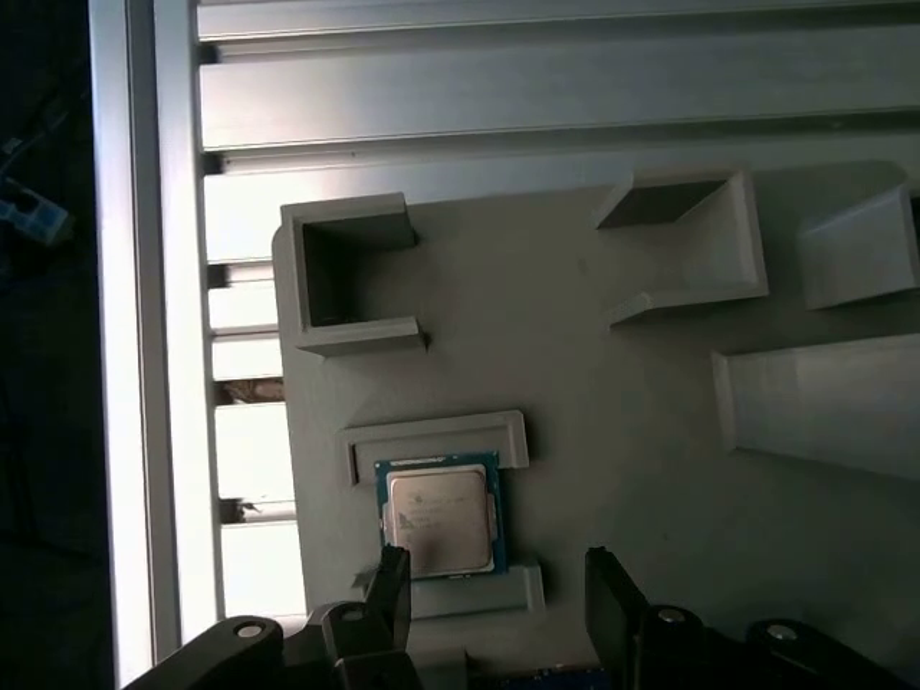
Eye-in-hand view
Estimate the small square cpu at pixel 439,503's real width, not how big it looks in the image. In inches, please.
1.4in
